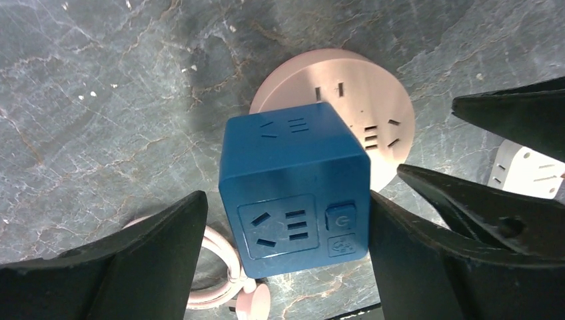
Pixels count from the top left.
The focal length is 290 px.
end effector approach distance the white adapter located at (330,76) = 4.8 cm.
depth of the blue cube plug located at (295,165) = 10.6 cm.
